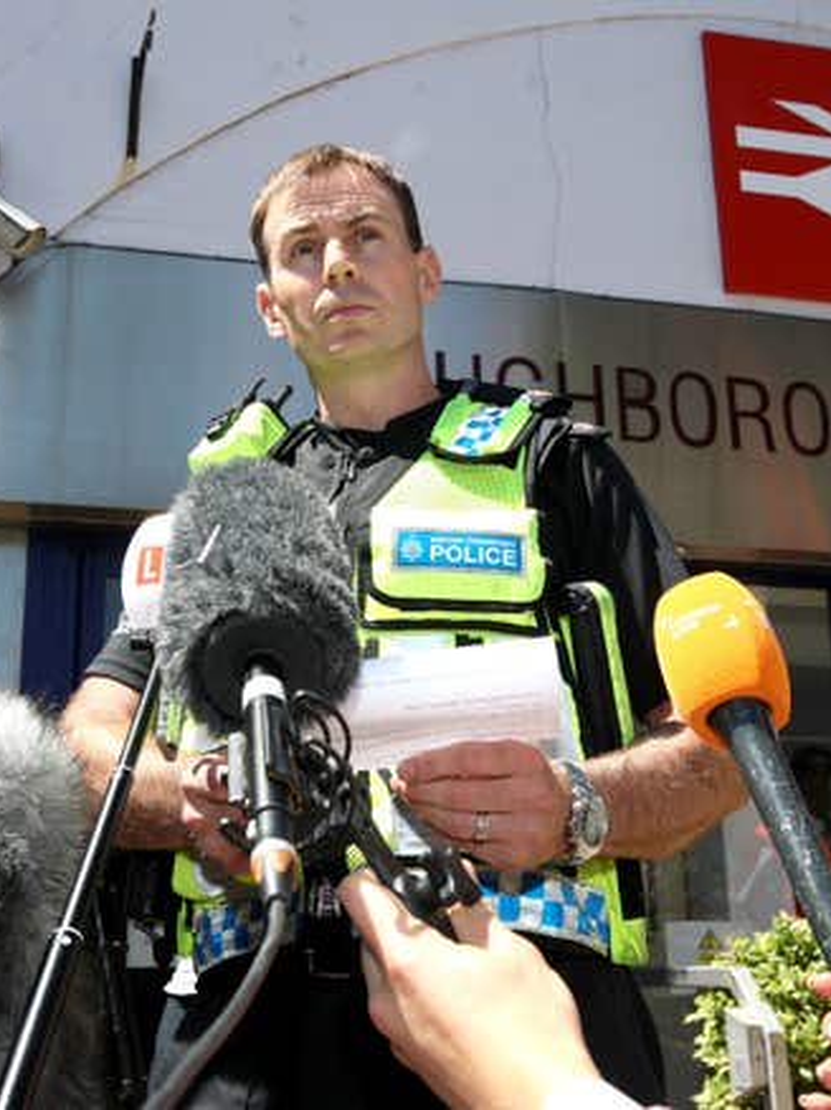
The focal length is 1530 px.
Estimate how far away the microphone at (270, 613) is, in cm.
129.3
